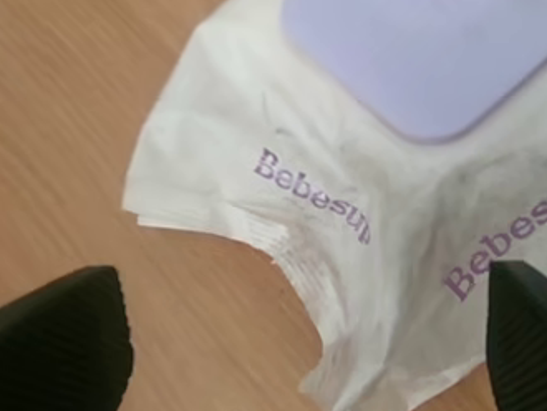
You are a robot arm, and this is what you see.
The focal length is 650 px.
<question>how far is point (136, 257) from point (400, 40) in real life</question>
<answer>Looks like 0.136 metres.</answer>
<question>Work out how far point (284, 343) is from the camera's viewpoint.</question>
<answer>0.220 metres, roughly.</answer>
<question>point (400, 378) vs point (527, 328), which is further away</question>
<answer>The farther one is point (400, 378).</answer>
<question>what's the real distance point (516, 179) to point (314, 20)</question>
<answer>It comes to 0.067 metres.</answer>
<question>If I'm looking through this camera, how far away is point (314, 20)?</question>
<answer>0.168 metres from the camera.</answer>
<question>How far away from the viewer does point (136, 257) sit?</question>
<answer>Around 0.248 metres.</answer>
